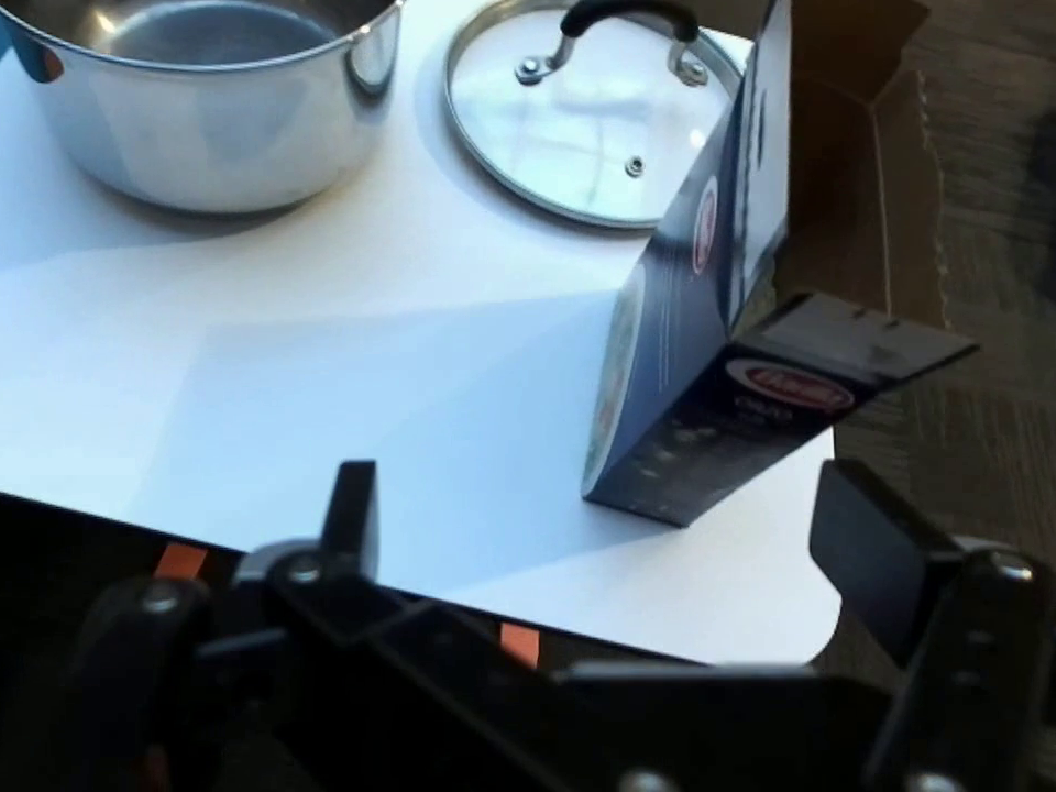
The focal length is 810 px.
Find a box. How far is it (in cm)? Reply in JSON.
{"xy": [739, 370], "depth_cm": 21.3}
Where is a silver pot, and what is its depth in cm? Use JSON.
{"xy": [217, 97], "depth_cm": 29.2}
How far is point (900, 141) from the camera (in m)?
0.233
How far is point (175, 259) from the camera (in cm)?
35.5
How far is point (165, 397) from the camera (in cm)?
32.4
